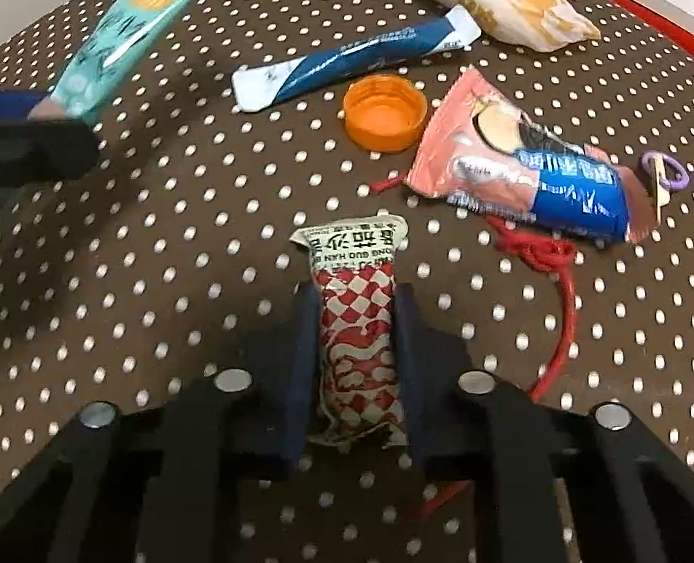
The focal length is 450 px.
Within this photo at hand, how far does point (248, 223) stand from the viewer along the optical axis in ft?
0.479

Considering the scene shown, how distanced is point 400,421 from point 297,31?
6.85 inches

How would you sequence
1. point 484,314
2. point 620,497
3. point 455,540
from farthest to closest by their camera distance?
point 484,314, point 455,540, point 620,497

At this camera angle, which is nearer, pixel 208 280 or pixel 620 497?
pixel 620 497

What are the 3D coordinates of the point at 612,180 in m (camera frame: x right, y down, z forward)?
(0.086, -0.029, 0.124)

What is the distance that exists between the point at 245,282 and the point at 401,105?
0.281 ft

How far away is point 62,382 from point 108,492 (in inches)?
3.34

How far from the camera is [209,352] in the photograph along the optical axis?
0.129m

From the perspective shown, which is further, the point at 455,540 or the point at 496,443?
the point at 455,540

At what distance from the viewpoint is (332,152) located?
0.516ft

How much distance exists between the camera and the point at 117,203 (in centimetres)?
15.1

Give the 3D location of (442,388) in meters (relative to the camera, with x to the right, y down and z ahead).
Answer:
(0.017, 0.020, 0.081)

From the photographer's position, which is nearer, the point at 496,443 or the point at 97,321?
the point at 496,443

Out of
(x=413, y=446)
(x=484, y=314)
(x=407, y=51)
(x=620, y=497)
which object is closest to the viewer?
(x=620, y=497)

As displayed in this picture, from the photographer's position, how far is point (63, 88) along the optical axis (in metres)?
0.107

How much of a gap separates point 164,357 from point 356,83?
0.422 feet

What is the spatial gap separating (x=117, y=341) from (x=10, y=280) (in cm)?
5.8

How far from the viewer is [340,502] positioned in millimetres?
112

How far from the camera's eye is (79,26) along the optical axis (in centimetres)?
20.0

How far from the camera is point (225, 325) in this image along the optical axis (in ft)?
0.435

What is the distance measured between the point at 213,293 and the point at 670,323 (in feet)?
0.501

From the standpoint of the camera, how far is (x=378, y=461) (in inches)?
4.56

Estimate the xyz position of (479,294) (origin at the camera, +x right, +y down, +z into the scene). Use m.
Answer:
(0.040, 0.005, 0.134)
